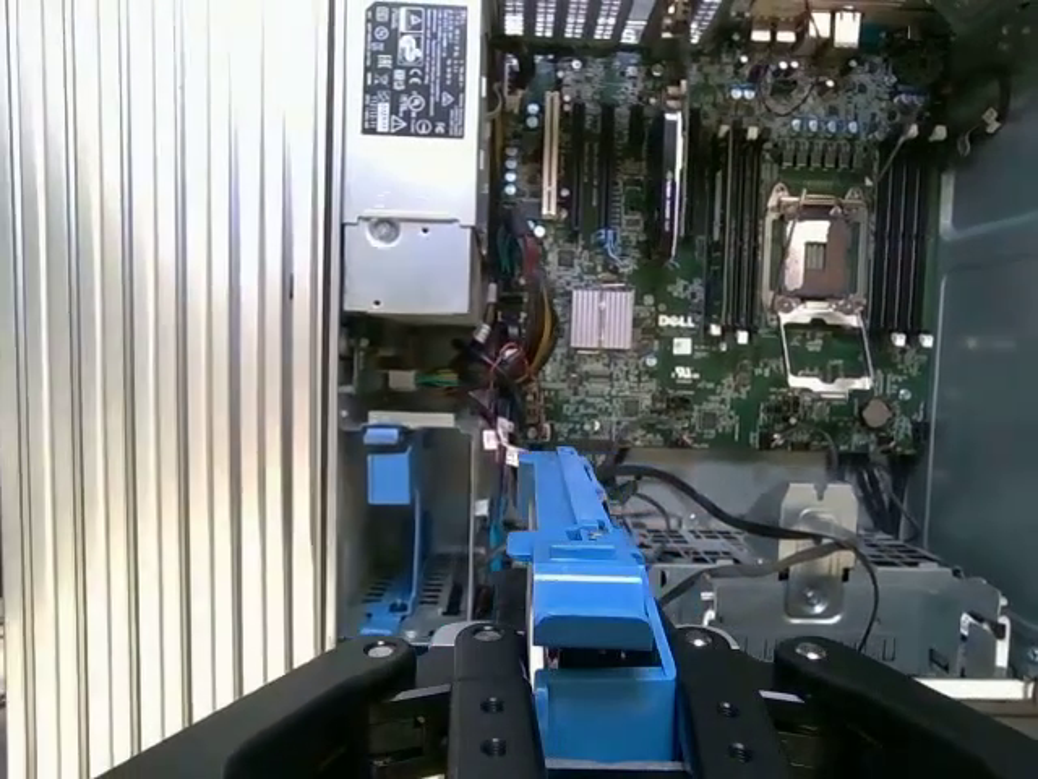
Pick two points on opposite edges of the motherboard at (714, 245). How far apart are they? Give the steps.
True size ≈ 28.9 cm
Opposite edges: (709, 447), (720, 49)
Apparent size = √((720 − 709)² + (447 − 49)²) = 398 px
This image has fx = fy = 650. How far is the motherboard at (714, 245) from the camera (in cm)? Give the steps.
Distance = focal length × true size / apparent size = 650 × 28.9 / 398 = 47.2 cm
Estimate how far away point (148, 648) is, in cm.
50.4
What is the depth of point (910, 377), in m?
0.48
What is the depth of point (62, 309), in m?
0.50
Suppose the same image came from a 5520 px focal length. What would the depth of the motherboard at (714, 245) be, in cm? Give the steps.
Distance = focal length × true size / apparent size = 5520 × 28.9 / 398 = 400.8 cm
